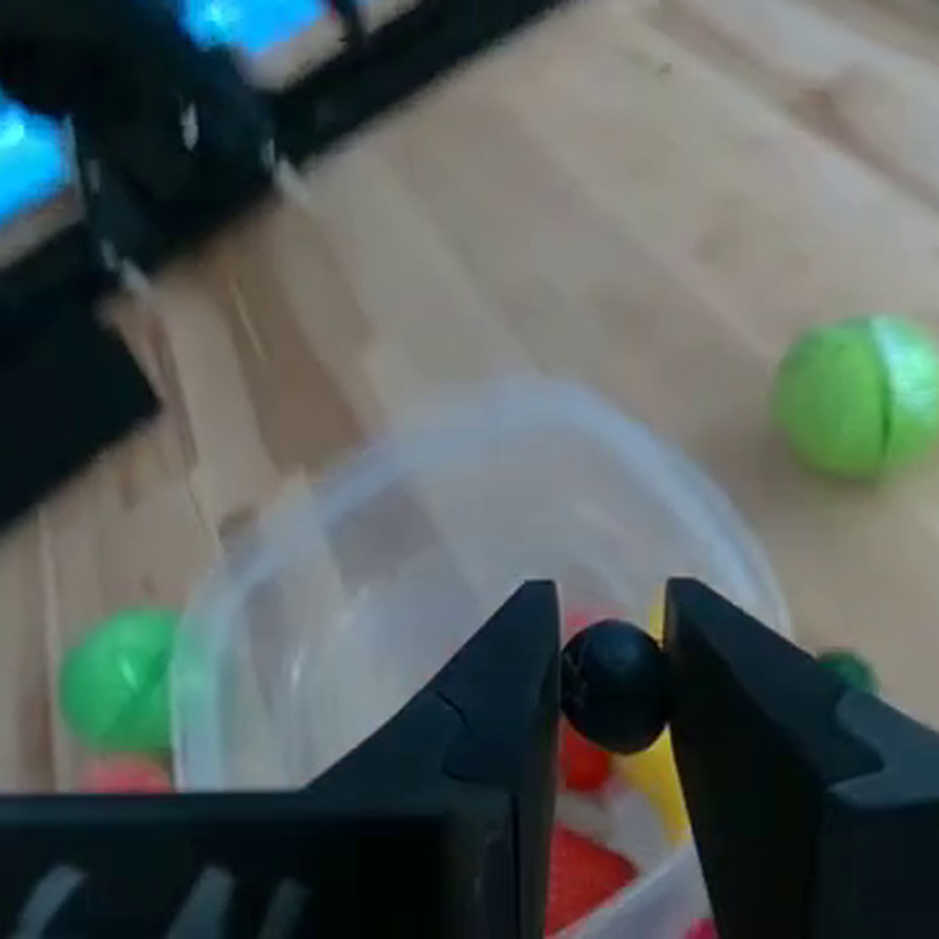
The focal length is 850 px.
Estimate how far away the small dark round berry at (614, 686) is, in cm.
10.0
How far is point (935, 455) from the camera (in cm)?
27.3
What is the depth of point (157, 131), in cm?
46.4
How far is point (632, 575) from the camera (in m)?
0.286
